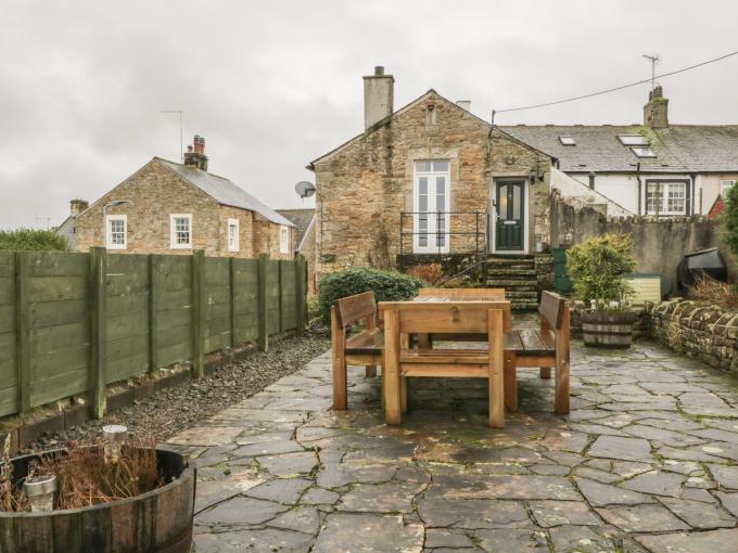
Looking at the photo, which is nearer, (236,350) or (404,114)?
(236,350)

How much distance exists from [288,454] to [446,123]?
591 inches

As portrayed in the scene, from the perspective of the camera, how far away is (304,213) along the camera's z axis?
155ft

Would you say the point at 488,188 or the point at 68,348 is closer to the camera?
the point at 68,348

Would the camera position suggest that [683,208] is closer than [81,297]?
No

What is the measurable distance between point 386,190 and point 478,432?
13994mm

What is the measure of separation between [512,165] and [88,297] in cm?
1452

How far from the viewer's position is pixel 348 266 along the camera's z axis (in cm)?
1856

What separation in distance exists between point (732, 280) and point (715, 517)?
430 inches

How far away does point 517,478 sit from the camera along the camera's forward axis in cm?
381

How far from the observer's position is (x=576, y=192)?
65.2ft

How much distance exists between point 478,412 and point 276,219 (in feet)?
102

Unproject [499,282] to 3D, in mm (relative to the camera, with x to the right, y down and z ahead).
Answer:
(3362, 153, 15940)

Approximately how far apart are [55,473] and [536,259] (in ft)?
49.7

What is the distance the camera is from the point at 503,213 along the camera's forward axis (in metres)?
18.8

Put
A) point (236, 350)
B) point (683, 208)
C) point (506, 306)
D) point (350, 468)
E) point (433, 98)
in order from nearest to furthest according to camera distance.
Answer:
point (350, 468) < point (506, 306) < point (236, 350) < point (433, 98) < point (683, 208)

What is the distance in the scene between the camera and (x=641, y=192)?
26214 millimetres

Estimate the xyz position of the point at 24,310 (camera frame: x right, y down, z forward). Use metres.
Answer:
(-2.54, 0.25, 4.58)

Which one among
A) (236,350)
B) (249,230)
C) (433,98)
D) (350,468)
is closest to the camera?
(350,468)

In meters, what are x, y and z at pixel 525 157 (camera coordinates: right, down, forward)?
(4.53, -3.43, 17.90)

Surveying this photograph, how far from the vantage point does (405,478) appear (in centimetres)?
383

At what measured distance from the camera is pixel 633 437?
15.6ft

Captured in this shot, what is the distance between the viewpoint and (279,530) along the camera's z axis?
3.13m
